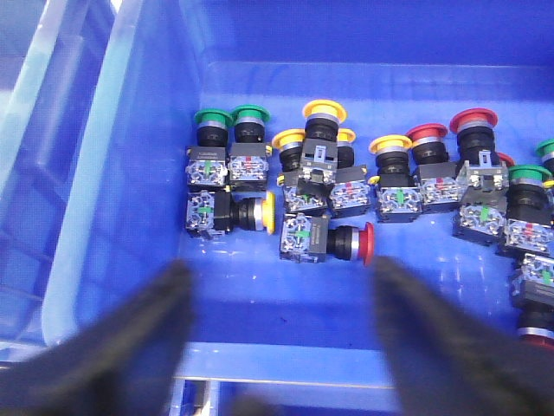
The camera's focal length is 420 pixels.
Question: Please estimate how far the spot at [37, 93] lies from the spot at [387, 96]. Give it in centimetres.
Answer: 31.6 cm

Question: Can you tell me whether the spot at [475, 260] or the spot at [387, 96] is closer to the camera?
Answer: The spot at [475, 260] is closer.

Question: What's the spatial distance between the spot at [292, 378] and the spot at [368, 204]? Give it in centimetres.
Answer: Around 20.1 cm, point to point.

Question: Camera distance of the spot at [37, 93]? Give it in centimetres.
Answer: Looks like 25.7 cm.

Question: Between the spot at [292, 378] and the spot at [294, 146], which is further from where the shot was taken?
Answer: It's the spot at [294, 146].

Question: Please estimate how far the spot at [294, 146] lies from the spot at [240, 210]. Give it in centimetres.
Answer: ~7.7 cm

